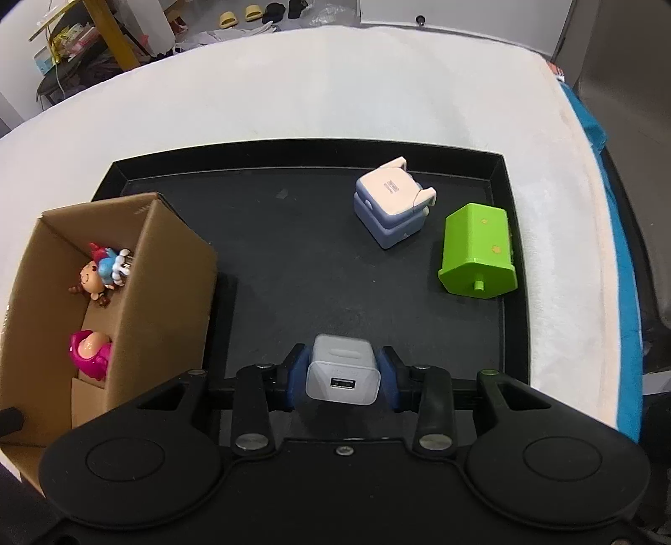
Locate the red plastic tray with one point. can't see any red plastic tray
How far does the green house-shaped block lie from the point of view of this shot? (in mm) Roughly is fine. 182 millimeters
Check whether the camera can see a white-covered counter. yes
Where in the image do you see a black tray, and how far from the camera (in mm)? (x=294, y=268), 242 millimeters
